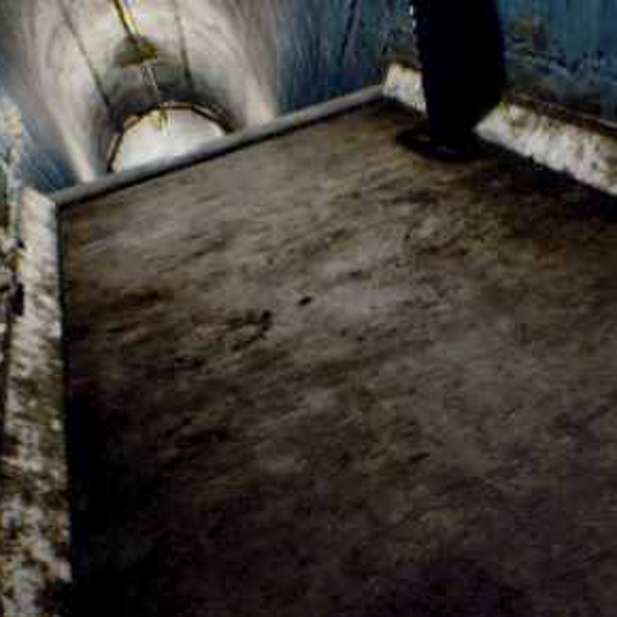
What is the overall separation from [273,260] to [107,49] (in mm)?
5442

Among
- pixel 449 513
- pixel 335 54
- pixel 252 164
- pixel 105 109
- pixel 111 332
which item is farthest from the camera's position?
pixel 105 109

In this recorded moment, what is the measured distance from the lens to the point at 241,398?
1561mm

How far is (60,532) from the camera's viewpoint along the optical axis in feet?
4.10

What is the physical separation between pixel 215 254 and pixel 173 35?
5.25 metres

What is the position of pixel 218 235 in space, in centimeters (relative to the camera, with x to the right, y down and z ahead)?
(-29, -23, 247)

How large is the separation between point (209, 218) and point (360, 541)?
1.75m

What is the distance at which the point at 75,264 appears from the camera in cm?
258

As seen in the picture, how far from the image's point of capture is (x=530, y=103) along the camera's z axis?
2275mm

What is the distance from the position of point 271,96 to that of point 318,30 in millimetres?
2017

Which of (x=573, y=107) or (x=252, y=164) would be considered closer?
(x=573, y=107)

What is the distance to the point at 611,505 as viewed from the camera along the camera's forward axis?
1.00 metres

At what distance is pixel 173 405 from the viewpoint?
1.62 m

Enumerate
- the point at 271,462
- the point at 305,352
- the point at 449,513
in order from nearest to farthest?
1. the point at 449,513
2. the point at 271,462
3. the point at 305,352

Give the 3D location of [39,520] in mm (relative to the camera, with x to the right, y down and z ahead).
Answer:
(-481, 389, 1251)

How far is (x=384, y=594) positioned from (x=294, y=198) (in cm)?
180

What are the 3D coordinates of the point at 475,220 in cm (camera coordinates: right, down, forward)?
(50, -25, 204)

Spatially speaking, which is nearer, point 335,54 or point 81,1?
point 335,54

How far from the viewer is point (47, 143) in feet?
16.0

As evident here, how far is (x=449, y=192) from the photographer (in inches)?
89.1

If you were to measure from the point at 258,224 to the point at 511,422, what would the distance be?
1418mm

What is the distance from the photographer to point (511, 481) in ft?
3.63

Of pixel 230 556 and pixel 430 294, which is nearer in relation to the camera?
pixel 230 556
